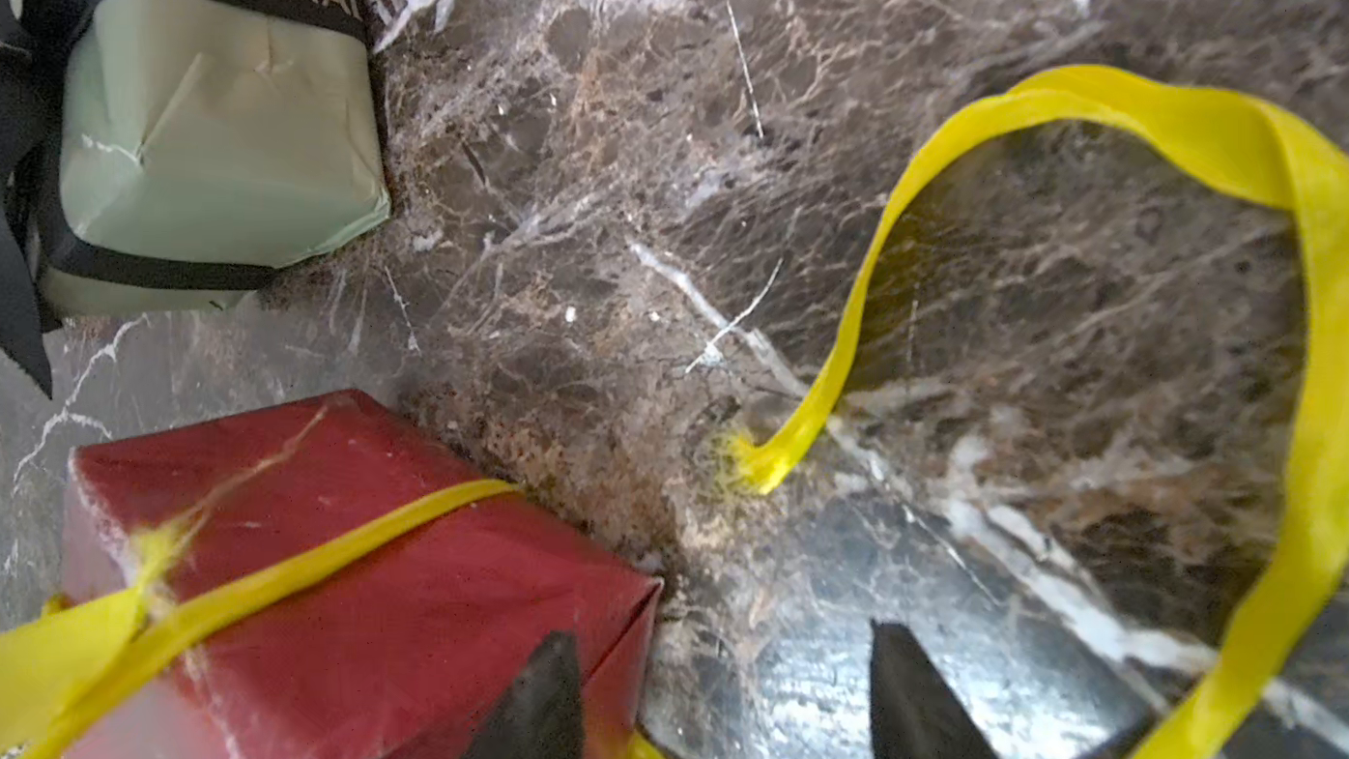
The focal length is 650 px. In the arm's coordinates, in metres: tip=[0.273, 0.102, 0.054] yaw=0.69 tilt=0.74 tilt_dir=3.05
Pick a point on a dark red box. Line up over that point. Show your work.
Dark red box: at (272, 757)
Where the gripper would land: (848, 562)
Error right in the picture ~ -0.061 m
Error up in the picture ~ -0.016 m
Picture right, in the arm's axes = (cos(yaw), sin(yaw)) = (cos(0.69), sin(0.69)) = (0.771, 0.637)
Picture up, in the arm's axes = (-sin(yaw), cos(yaw)) = (-0.637, 0.771)
Move = error right * picture right + error up * picture up = -0.061 * (0.771, 0.637) + (-0.016) * (-0.637, 0.771) = (-0.037, -0.051) m
Goal = tip + move = (0.273, 0.102) + (-0.037, -0.051) = (0.236, 0.051) m
Length of the move = sqrt((-0.037)**2 + (-0.051)**2) = 0.063 m
Lined up before the move (within 0.02 m)? 0.063 >= 0.02, so no
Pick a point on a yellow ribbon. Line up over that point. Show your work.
Yellow ribbon: at (1233, 140)
Where the gripper would land: (848, 562)
Error right in the picture ~ 0.063 m
Error up in the picture ~ 0.073 m
Picture right, in the arm's axes = (cos(yaw), sin(yaw)) = (cos(0.69), sin(0.69)) = (0.771, 0.637)
Picture up, in the arm's axes = (-sin(yaw), cos(yaw)) = (-0.637, 0.771)
Move = error right * picture right + error up * picture up = 0.063 * (0.771, 0.637) + 0.073 * (-0.637, 0.771) = (0.002, 0.096) m
Goal = tip + move = (0.273, 0.102) + (0.002, 0.096) = (0.275, 0.198) m
Length of the move = sqrt(0.002**2 + 0.096**2) = 0.096 m
Lined up before the move (within 0.02 m)? 0.096 >= 0.02, so no
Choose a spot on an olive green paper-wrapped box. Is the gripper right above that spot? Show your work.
Olive green paper-wrapped box: at (221, 140)
Where the gripper would land: (848, 562)
Error right in the picture ~ -0.159 m
Error up in the picture ~ 0.091 m
Picture right, in the arm's axes = (cos(yaw), sin(yaw)) = (cos(0.69), sin(0.69)) = (0.771, 0.637)
Picture up, in the arm's axes = (-sin(yaw), cos(yaw)) = (-0.637, 0.771)
Move = error right * picture right + error up * picture up = -0.159 * (0.771, 0.637) + 0.091 * (-0.637, 0.771) = (-0.181, -0.031) m
Goal = tip + move = (0.273, 0.102) + (-0.181, -0.031) = (0.092, 0.071) m
Length of the move = sqrt((-0.181)**2 + (-0.031)**2) = 0.184 m
Lined up (within 0.02 m)? 0.184 >= 0.02, so no
